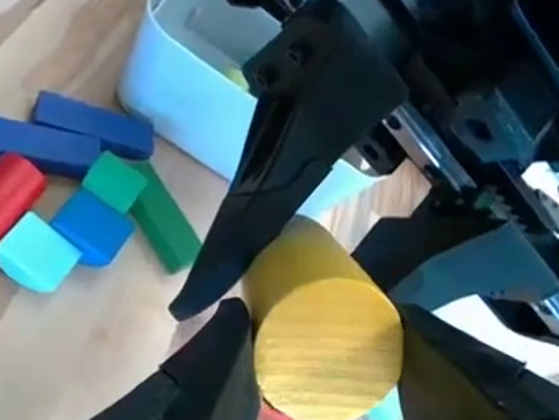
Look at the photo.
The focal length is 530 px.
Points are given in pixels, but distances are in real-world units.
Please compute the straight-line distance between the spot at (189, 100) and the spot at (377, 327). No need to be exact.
29 cm
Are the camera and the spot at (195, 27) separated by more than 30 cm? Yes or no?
yes
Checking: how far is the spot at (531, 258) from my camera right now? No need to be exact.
Looks like 15 cm.
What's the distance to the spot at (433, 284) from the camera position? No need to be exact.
15 cm.
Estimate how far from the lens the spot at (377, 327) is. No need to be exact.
10 cm or so.
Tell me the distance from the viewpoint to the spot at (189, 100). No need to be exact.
It's 36 cm away.
